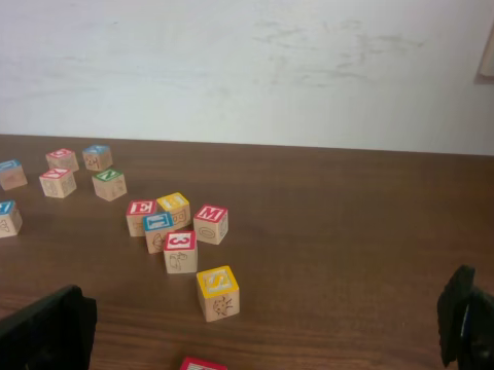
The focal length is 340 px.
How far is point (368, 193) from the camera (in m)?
0.484
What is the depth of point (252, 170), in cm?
54.1
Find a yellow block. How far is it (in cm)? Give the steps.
Location: (216, 281)
Opposite edges: (200, 286), (234, 277)
Size in the image = √((234 - 200)² + (286 - 277)²) = 35 px
Actual size ≈ 3.0 cm
Distance = focal length × actual size / size in the image = 340 × 3.0 / 35 = 29.1 cm
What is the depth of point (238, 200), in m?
0.459
